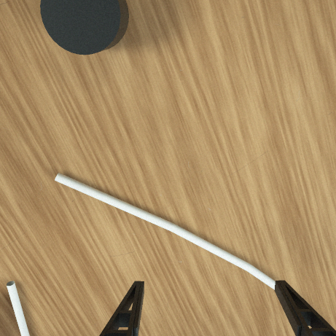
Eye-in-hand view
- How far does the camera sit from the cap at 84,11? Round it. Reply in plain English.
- From where the picture was taken, the cap at 84,11 is about 16 centimetres away.
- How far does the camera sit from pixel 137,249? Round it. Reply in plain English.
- From where the picture was taken, pixel 137,249 is about 23 centimetres away.
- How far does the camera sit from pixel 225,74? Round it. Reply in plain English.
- From where the picture was taken, pixel 225,74 is about 18 centimetres away.
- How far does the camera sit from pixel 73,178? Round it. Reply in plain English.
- From where the picture was taken, pixel 73,178 is about 21 centimetres away.
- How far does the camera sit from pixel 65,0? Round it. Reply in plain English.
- From where the picture was taken, pixel 65,0 is about 15 centimetres away.
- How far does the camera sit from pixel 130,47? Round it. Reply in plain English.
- From where the picture was taken, pixel 130,47 is about 18 centimetres away.
